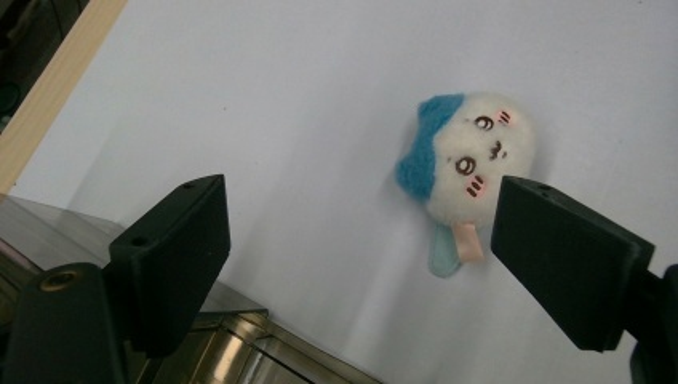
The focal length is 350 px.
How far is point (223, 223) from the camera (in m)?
0.10
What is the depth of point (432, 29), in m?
0.21
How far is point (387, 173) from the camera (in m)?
0.19
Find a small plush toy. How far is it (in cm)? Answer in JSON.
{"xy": [472, 148], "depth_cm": 14.6}
